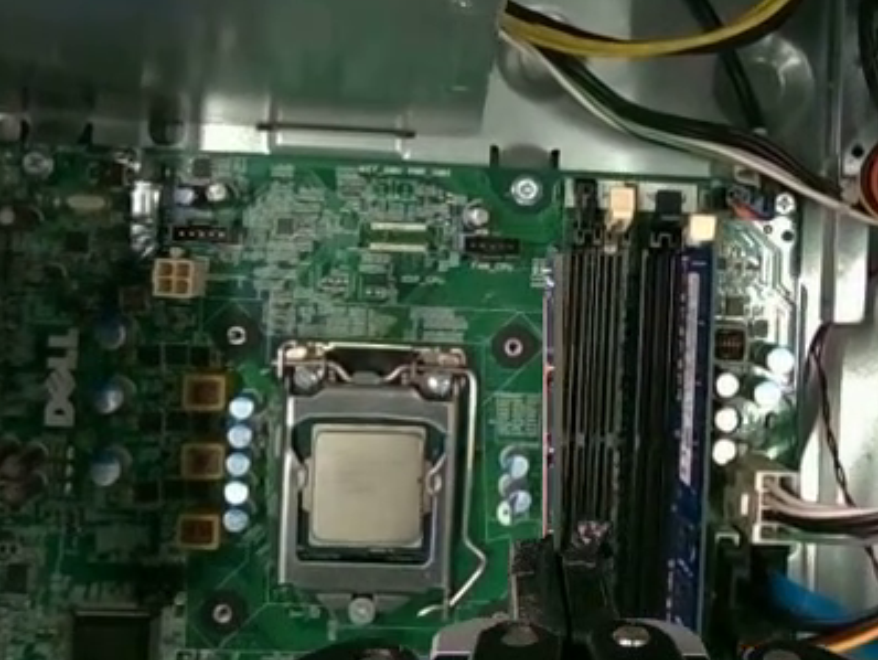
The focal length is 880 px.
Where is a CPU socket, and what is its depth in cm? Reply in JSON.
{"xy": [371, 458], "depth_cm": 23.3}
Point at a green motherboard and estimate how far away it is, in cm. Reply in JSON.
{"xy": [177, 299], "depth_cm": 23.4}
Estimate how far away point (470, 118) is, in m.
0.215
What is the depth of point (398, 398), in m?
0.234
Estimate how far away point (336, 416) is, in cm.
23.3
